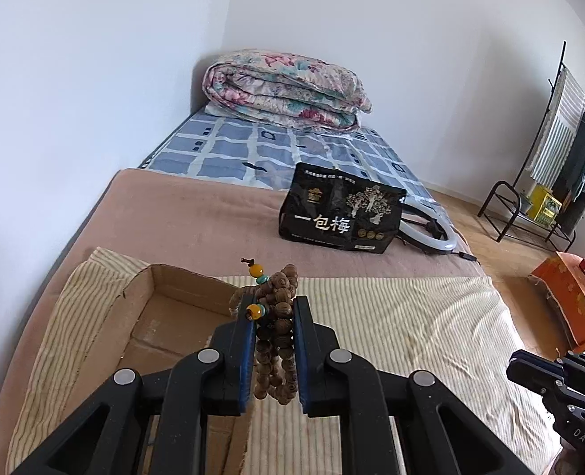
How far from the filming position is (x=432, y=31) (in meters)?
1.195

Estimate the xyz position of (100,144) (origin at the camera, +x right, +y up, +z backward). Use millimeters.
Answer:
(-384, 188, -430)

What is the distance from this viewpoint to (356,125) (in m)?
1.183

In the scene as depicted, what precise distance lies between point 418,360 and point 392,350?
0.052 m

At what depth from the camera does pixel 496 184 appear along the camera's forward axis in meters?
1.665

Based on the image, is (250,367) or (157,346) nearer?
(250,367)

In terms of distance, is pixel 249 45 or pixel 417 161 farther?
pixel 417 161

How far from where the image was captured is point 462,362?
1.271 ft

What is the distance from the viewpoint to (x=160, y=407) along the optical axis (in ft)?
0.202

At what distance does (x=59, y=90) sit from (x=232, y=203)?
1.375 feet

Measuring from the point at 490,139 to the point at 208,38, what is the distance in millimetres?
2085

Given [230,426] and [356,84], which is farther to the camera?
[356,84]

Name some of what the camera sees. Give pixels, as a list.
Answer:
- wooden bead necklace (277, 331)

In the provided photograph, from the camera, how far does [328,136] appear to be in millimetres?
1195

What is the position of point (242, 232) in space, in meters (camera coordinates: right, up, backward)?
(-0.095, 0.009, -0.517)

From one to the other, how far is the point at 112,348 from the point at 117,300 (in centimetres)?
5.9

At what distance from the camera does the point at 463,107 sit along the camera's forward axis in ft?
4.985

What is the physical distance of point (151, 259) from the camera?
1.322ft
